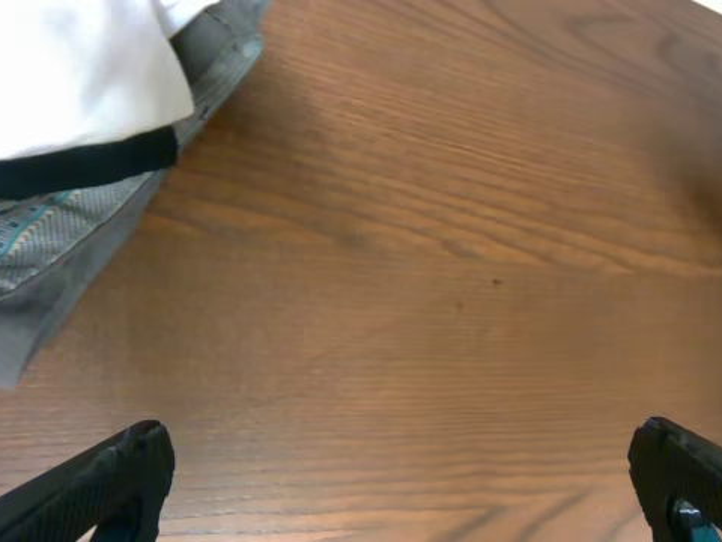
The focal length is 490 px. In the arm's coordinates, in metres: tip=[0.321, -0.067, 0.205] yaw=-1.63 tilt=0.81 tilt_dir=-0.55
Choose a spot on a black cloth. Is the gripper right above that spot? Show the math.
Black cloth: pixel (84, 166)
Where the gripper would land: (232, 405)
Offset right in the picture ≈ -0.080 m
Offset up in the picture ≈ 0.096 m
Picture right, in the arm's axes = (cos(yaw), sin(yaw)) = (cos(-1.63), sin(-1.63)) = (-0.059, -0.998)
Picture up, in the arm's axes = (-sin(yaw), cos(yaw)) = (0.998, -0.059)
Move = offset right × picture right + offset up × picture up = -0.080 × (-0.059, -0.998) + 0.096 × (0.998, -0.059) = (0.101, 0.074) m
New position = tip + move = (0.321, -0.067) + (0.101, 0.074) = (0.422, 0.007) m
Length of the move = √(0.101² + 0.074²) = 0.125 m
Lined up (within 0.02 m)? 0.125 ≥ 0.02, so no
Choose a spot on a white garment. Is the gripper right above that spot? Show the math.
White garment: pixel (54, 73)
Where the gripper would land: (232, 405)
Offset right in the picture ≈ -0.086 m
Offset up in the picture ≈ 0.110 m
Picture right, in the arm's axes = (cos(yaw), sin(yaw)) = (cos(-1.63), sin(-1.63)) = (-0.059, -0.998)
Picture up, in the arm's axes = (-sin(yaw), cos(yaw)) = (0.998, -0.059)
Move = offset right × picture right + offset up × picture up = -0.086 × (-0.059, -0.998) + 0.110 × (0.998, -0.059) = (0.115, 0.079) m
New position = tip + move = (0.321, -0.067) + (0.115, 0.079) = (0.436, 0.012) m
Length of the move = √(0.115² + 0.079²) = 0.140 m
Lined up (within 0.02 m)? 0.140 ≥ 0.02, so no
